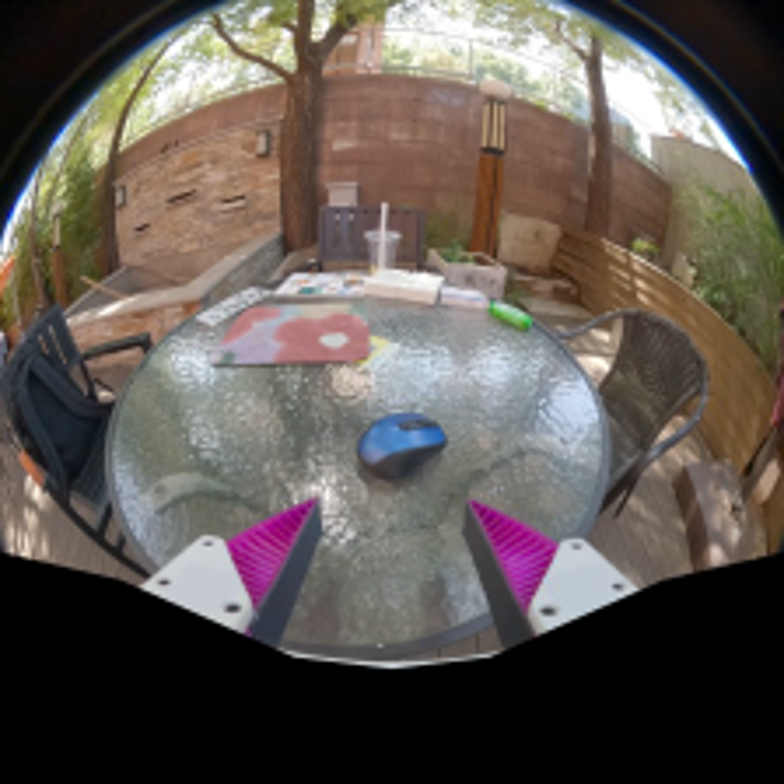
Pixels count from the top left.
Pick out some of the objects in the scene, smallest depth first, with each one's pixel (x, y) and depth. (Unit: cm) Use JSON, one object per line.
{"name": "blue computer mouse", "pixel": [393, 446], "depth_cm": 27.9}
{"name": "red floral mouse pad", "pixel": [264, 334], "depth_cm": 48.6}
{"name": "green bottle", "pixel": [505, 313], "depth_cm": 56.9}
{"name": "white paper box", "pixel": [425, 288], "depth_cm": 60.6}
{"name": "clear plastic cup", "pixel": [372, 239], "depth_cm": 67.0}
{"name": "wooden bench", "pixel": [341, 229], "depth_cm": 121.9}
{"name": "planter box", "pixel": [484, 274], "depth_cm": 175.3}

